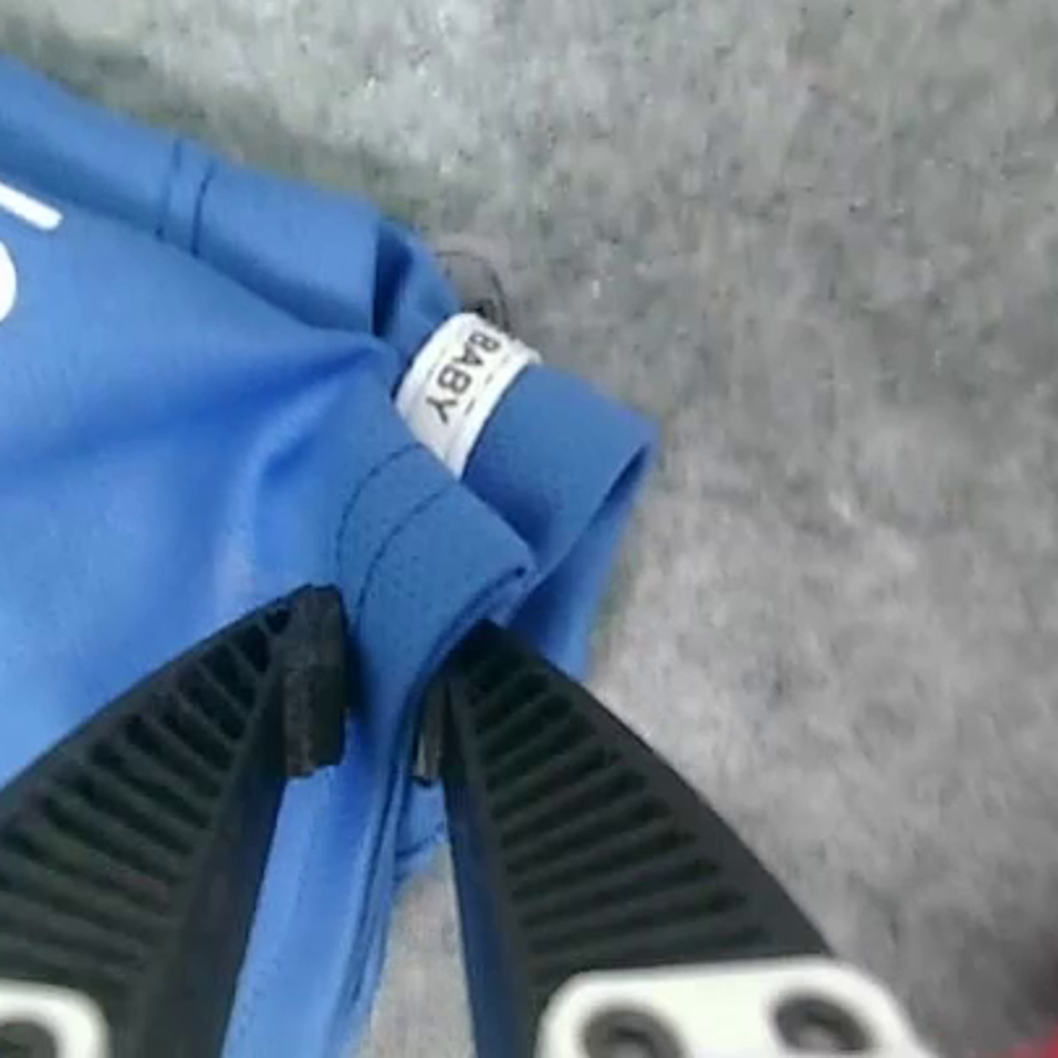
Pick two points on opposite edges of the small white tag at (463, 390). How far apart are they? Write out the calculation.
Actual size: about 1.1 cm
Opposite edges: (417, 360), (493, 411)
Size in pixels = sqrt((493 - 417)^2 + (411 - 360)^2) = 92 px
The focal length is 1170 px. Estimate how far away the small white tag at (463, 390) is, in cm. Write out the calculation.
Depth = focal length * actual size / size in pixels = 1170 * 1.1 / 92 = 14.0 cm
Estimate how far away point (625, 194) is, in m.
0.145
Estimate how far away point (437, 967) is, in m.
0.180
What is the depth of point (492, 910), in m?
0.088
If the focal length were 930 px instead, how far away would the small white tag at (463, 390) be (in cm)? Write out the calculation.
Depth = focal length * actual size / size in pixels = 930 * 1.1 / 92 = 11.1 cm
